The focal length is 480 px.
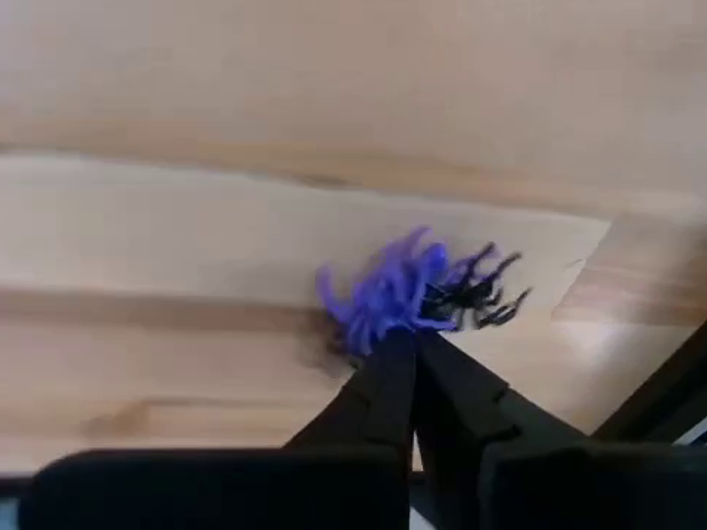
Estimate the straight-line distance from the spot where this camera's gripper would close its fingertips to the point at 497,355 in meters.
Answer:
0.039

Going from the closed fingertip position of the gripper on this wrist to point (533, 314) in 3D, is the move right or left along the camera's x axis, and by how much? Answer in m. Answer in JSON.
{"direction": "right", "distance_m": 0.033}

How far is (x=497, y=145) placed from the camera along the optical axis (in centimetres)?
8.8

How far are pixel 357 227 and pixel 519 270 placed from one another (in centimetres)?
4.1

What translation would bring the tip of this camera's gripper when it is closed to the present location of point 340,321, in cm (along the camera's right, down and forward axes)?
(-1.8, -0.4, 1.2)

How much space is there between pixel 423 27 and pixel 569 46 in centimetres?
2.5

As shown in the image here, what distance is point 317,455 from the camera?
0.114 feet

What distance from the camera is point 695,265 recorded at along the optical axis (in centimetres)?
11.5

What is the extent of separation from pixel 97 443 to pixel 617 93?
17.1 cm

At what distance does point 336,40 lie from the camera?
2.90 inches

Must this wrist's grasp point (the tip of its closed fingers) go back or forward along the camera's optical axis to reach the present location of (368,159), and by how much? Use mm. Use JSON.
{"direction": "back", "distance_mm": 20}

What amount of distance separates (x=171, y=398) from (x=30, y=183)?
0.245 feet

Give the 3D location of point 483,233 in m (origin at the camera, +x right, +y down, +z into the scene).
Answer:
(0.028, -0.007, 0.103)

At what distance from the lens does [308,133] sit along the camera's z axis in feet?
0.276

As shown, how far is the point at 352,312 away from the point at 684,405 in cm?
10.9

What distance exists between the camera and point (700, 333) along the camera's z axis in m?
0.135

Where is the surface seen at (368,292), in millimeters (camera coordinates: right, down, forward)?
(4, 6, 113)

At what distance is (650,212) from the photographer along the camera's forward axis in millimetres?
102

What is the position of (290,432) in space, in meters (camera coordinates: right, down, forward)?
(-0.021, 0.055, 0.159)

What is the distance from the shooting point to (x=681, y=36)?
7.6 centimetres

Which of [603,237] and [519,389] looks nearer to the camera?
[603,237]

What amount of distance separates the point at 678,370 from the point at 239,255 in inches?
5.33

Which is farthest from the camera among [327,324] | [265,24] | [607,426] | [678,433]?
[607,426]

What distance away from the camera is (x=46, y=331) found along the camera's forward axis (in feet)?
0.380

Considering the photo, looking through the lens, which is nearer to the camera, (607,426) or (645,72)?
(645,72)

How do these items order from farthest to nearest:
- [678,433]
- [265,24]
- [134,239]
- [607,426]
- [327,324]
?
[607,426] > [678,433] > [327,324] > [134,239] > [265,24]
